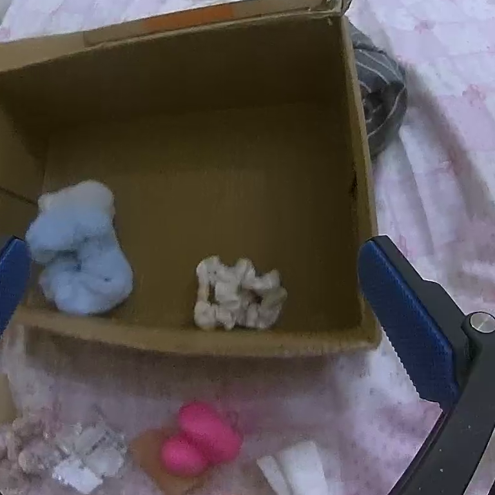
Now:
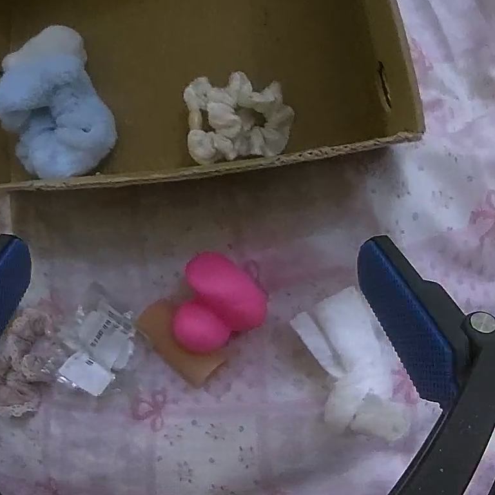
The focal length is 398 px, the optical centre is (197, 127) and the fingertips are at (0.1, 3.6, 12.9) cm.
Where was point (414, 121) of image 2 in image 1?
[376, 332]
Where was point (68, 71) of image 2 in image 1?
[99, 227]
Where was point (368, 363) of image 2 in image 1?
out of view
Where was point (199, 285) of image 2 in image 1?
[186, 423]
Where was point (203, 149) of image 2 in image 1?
[206, 318]
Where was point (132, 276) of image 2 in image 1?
[130, 405]
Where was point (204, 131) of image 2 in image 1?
[210, 304]
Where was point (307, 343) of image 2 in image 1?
[268, 478]
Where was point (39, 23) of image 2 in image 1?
[76, 166]
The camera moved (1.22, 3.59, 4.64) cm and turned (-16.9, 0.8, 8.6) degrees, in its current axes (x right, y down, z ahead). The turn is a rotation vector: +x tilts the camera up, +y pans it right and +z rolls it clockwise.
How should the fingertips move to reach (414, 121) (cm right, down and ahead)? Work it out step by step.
In image 1: (376, 332)
Lens distortion: too large to triangulate
Estimated depth ≈ 12.5 cm
Right of the camera ≈ 7.6 cm
Down from the camera ≈ -0.2 cm
From the fingertips = (right, down, depth) − fingertips = (7.6, -0.2, 12.5) − (0.1, 3.6, 12.9) = (7.5, -3.8, -0.4) cm
Would the fingertips close on that exact spot? no
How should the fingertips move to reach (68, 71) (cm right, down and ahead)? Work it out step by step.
In image 1: (99, 227)
Lens distortion: too large to triangulate
Estimated depth ≈ 25.1 cm
Right of the camera ≈ -8.5 cm
Down from the camera ≈ -3.6 cm
From the fingertips = (right, down, depth) − fingertips = (-8.5, -3.6, 25.1) − (0.1, 3.6, 12.9) = (-8.6, -7.2, 12.2) cm
Would the fingertips close on that exact spot? no
